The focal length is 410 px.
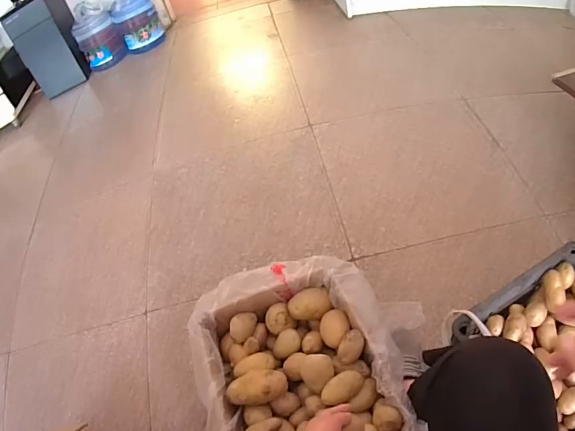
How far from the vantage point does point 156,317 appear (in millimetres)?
1066

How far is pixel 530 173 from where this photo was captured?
1.150m

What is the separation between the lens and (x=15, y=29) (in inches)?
69.03

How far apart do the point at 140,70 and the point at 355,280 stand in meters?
1.862

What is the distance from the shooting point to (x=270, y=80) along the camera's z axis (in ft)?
5.689

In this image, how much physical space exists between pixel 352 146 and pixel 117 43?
1.661m

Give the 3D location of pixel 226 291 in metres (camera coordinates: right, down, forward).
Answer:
(-0.129, 0.159, 0.853)

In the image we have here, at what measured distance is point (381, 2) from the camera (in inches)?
73.53

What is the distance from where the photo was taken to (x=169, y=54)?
2163mm

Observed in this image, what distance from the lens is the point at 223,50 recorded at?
79.25 inches

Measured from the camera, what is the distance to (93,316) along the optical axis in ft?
3.653

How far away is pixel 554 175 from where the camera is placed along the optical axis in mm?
1124

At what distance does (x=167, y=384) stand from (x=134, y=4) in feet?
6.771

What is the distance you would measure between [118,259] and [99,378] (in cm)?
39.3

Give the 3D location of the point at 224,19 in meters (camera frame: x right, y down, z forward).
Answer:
(-0.385, -1.200, 2.269)

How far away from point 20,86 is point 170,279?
1.965 meters

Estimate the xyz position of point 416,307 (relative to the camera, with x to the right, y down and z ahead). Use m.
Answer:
(0.311, 0.216, 0.938)

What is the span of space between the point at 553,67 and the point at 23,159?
2.602 meters
